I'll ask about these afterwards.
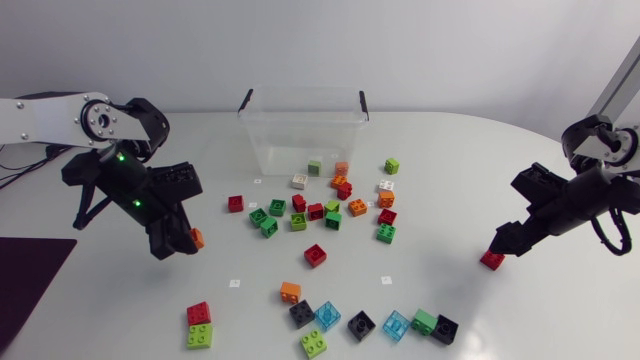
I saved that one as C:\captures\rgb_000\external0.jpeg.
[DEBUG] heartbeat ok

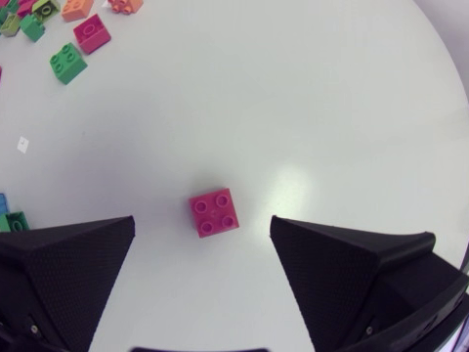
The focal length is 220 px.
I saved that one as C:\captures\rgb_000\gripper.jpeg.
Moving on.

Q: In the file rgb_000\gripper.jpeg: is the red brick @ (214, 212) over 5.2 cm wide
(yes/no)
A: no
